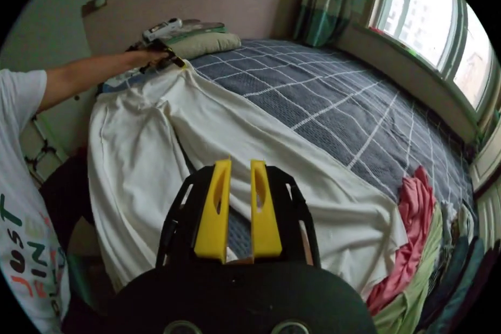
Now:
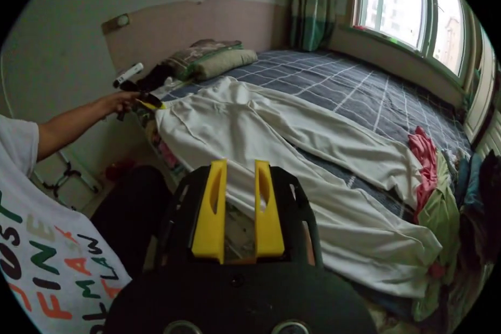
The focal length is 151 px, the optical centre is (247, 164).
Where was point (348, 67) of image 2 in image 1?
[353, 71]
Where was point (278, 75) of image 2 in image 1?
[251, 67]
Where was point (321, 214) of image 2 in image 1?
hidden
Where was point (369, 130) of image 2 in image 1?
[343, 166]
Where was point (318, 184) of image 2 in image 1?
hidden
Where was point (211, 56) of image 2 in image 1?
[181, 39]
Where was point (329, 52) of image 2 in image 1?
[337, 51]
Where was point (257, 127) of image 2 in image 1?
[160, 142]
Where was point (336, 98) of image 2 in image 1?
[313, 106]
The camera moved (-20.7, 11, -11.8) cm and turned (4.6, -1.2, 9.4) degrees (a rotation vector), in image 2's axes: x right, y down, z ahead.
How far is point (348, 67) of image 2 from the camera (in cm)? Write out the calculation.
In image 1: (353, 71)
Lens distortion: too large to triangulate
Depth by eye ≈ 98.5 cm
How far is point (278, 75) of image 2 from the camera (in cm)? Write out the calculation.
In image 1: (251, 67)
Lens distortion: too large to triangulate
Depth by eye ≈ 76.7 cm
